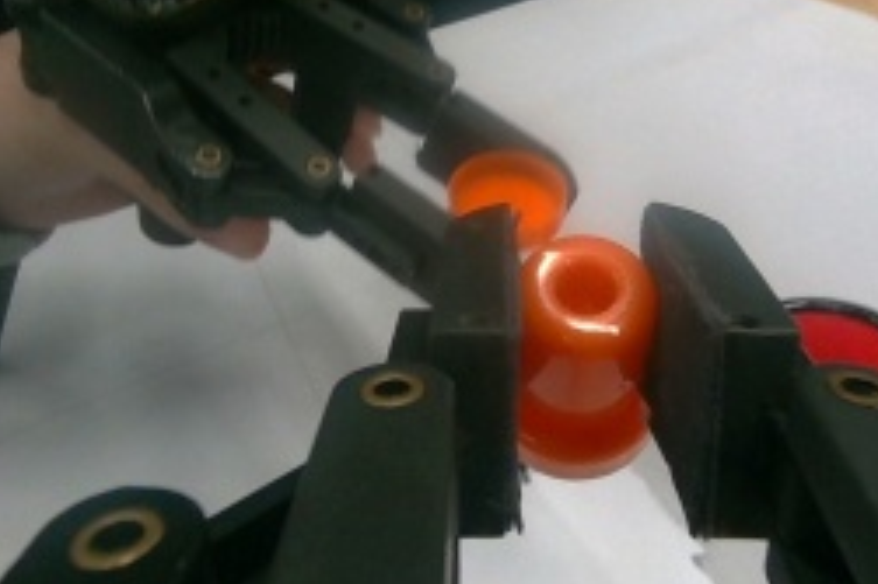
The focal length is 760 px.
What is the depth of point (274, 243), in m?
0.342
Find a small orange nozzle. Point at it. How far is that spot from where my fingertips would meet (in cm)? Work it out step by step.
Where the fingertips would meet: pixel (573, 270), depth ≈ 11.2 cm
Small orange nozzle: pixel (515, 180), depth ≈ 17.2 cm
Forward = object depth - fingertip depth = 17.2 - 11.2 = 6.0 cm
Right of the fingertips ≈ -0.8 cm
Down from the fingertips ≈ -1.7 cm
Straight-line distance = √(forward² + right² + down²) = √(6.0² + (-0.8)² + (-1.7)²) = 6.3 cm
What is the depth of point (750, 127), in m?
0.376
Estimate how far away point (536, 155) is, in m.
0.177
